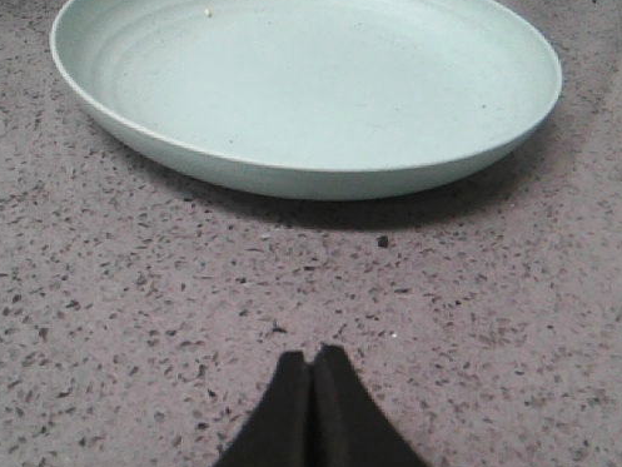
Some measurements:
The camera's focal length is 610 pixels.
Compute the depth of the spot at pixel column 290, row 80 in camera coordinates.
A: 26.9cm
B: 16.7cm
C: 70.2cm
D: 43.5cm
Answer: A
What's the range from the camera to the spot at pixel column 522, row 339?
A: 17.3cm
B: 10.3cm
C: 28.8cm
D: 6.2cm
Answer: A
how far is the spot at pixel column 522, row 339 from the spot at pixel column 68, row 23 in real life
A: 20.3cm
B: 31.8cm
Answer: A
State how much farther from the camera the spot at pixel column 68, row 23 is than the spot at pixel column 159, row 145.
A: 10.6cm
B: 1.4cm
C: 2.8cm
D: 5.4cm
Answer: D
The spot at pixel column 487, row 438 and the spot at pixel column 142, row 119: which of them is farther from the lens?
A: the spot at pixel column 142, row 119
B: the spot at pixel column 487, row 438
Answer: A
